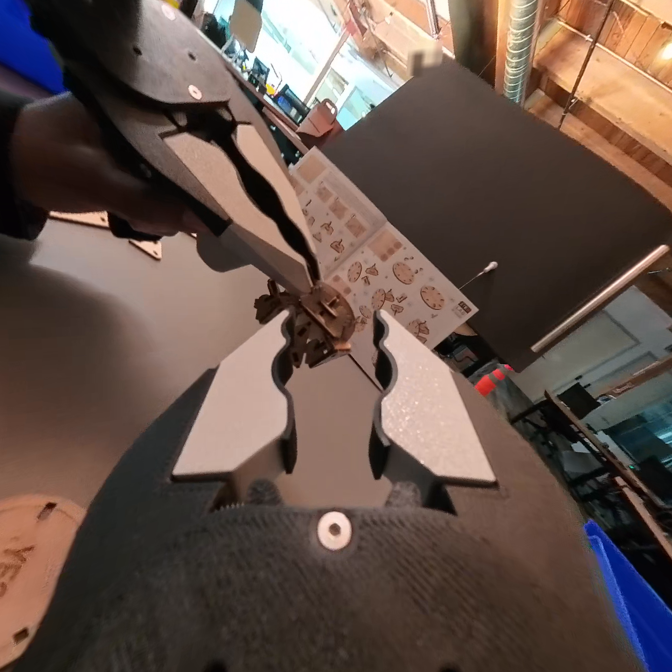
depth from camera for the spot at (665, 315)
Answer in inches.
About 186.4 inches.
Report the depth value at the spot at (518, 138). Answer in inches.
About 16.7 inches.
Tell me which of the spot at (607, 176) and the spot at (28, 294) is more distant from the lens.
The spot at (607, 176).
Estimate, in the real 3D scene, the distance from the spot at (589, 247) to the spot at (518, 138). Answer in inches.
About 7.7 inches.
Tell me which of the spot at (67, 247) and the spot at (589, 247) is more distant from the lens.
The spot at (589, 247).
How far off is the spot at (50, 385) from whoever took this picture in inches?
About 5.9 inches.
